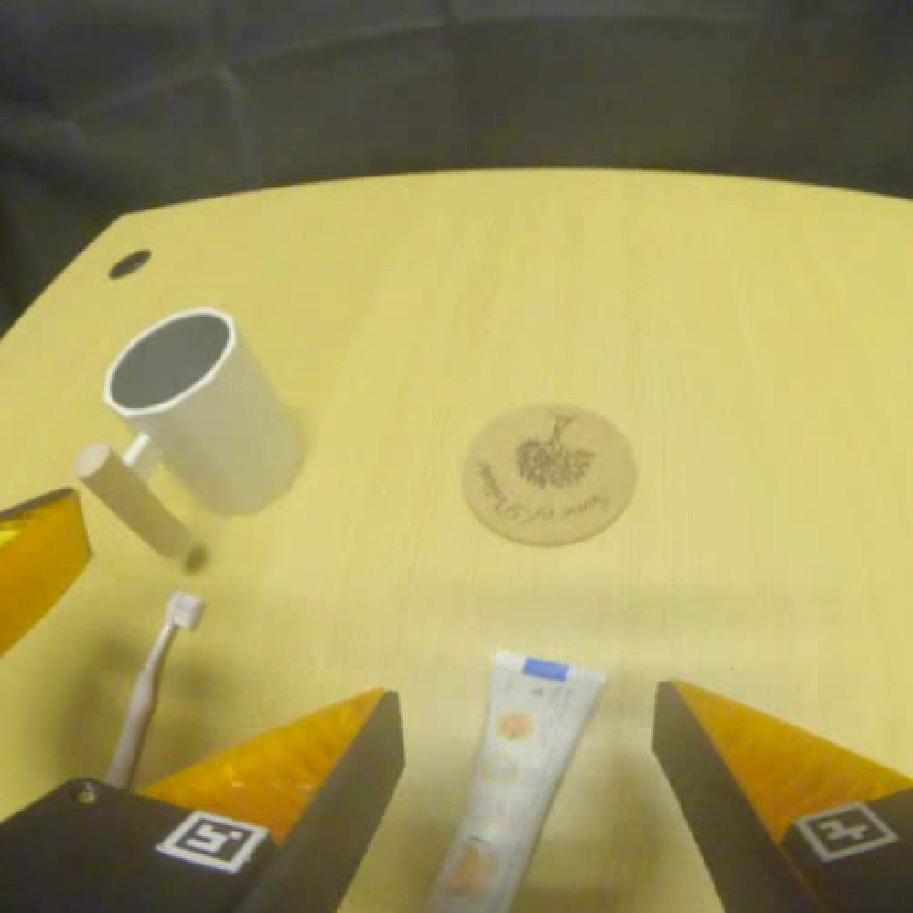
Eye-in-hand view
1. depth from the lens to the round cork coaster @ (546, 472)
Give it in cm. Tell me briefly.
31.8 centimeters from the camera.
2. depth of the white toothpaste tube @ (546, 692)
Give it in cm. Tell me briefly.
22.1 centimeters from the camera.
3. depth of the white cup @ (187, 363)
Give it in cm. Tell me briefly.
28.0 centimeters from the camera.
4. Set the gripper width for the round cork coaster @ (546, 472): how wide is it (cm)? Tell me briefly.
Best guess: 9.4 centimeters.
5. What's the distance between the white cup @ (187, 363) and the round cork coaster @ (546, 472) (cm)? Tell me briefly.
Approximately 21.1 centimeters.
